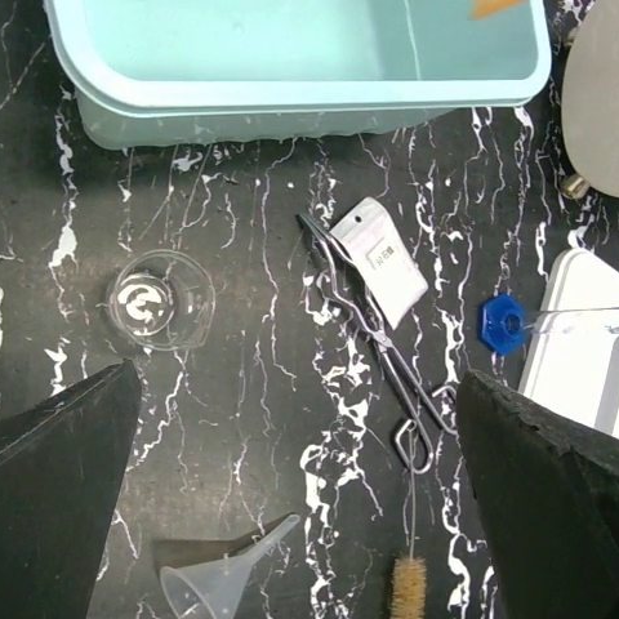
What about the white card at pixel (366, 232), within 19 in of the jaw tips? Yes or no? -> yes
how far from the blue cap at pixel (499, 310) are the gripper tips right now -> 40.5 cm
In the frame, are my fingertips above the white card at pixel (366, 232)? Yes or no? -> no
